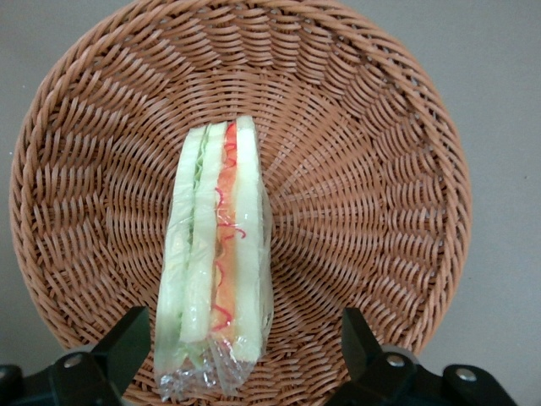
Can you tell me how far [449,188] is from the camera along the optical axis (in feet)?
0.64

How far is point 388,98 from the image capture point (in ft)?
0.67

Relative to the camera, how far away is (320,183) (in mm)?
240

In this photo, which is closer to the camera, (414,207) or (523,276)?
(414,207)

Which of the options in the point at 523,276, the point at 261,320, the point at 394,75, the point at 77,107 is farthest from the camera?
the point at 523,276

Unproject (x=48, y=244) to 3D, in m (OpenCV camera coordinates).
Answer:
(-0.154, 0.025, 0.224)

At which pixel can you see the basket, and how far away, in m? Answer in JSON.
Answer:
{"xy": [372, 195], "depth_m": 0.244}

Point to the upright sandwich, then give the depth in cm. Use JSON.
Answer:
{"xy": [218, 263], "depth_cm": 16.0}

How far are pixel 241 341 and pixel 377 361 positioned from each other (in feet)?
0.21

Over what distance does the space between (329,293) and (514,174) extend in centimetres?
17.3

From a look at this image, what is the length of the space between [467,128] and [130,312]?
0.852ft

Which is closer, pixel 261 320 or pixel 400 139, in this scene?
pixel 261 320

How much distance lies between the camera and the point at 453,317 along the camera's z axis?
275 mm

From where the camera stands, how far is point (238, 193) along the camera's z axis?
17.8 cm

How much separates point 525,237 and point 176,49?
0.983 feet

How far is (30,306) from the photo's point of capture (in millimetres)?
281

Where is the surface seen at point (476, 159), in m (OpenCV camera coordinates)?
(0.159, -0.037, 0.254)

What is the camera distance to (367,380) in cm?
9.3

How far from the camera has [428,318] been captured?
0.690 feet
